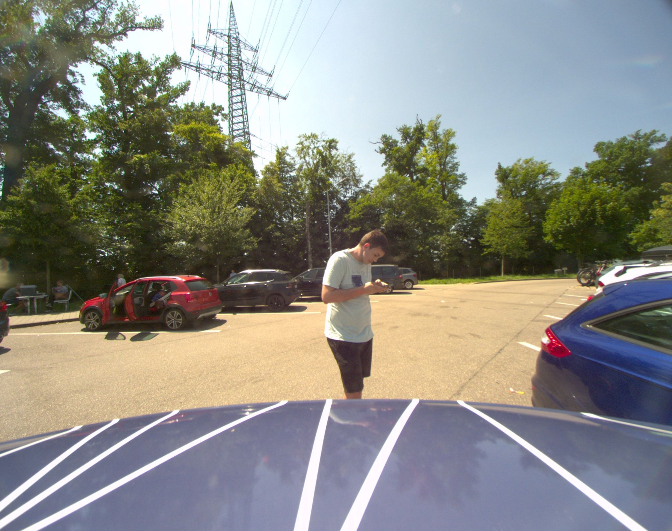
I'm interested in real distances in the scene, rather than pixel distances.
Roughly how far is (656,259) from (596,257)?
4074 cm

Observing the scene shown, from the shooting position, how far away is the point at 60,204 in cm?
1202

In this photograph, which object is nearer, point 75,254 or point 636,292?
point 636,292

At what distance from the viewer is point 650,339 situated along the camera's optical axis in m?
1.39

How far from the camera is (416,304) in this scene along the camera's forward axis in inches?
437

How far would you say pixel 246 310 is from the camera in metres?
10.7

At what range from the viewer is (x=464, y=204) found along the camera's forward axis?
133ft

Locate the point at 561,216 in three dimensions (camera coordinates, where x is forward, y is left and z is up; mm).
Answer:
(25845, -22107, 4789)

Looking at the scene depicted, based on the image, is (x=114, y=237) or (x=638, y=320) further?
(x=114, y=237)

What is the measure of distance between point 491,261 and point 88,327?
39075 millimetres

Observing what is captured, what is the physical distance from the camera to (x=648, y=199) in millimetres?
47136

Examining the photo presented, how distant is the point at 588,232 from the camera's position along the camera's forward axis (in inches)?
976

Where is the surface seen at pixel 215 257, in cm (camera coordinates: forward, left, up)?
(1737, 832, 56)

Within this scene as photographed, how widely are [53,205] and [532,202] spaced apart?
2090 inches

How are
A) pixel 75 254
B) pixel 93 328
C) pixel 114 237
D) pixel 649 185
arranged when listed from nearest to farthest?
pixel 93 328
pixel 75 254
pixel 114 237
pixel 649 185

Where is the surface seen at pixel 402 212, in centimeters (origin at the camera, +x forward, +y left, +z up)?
(2936, -750, 593)

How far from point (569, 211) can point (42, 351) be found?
36457 millimetres

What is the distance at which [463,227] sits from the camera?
124 feet

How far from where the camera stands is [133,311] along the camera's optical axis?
20.5ft

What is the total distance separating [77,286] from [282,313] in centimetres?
1795

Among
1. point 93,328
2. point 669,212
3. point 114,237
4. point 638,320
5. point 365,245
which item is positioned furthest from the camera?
point 365,245

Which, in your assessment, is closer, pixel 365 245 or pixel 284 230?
pixel 284 230

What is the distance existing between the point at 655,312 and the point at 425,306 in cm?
935
